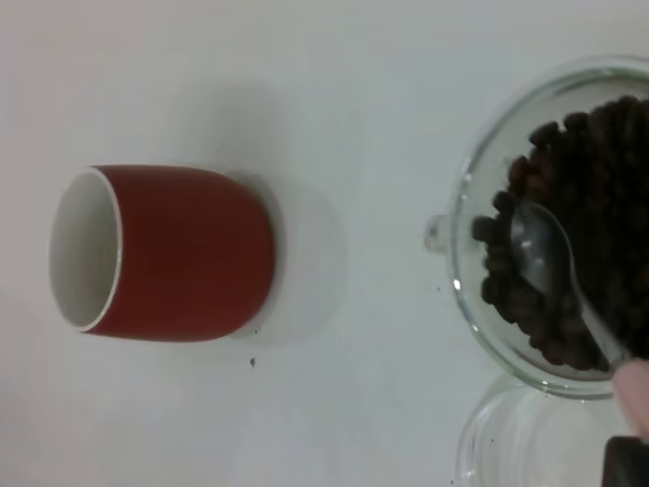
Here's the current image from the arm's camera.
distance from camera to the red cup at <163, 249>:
362 mm
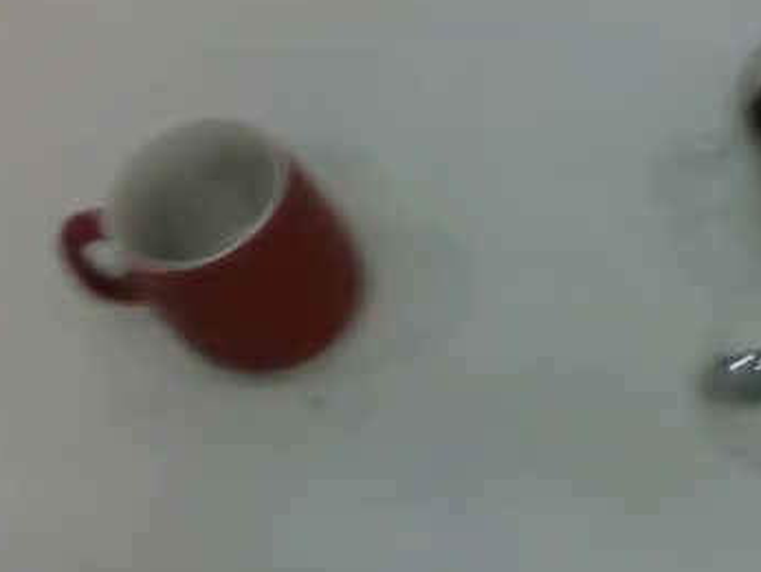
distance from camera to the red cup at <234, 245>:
523 mm
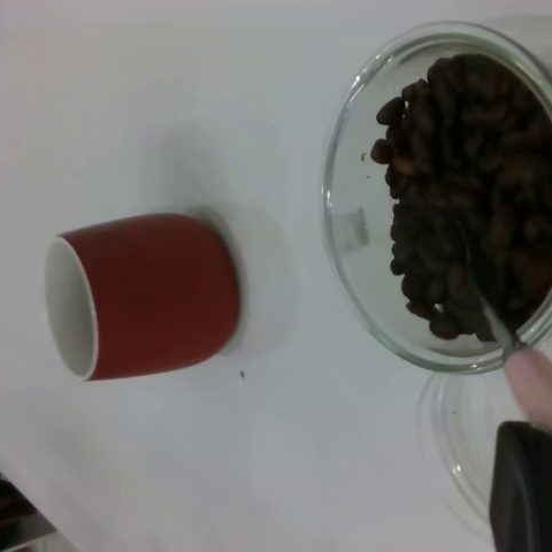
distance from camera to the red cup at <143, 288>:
366 mm
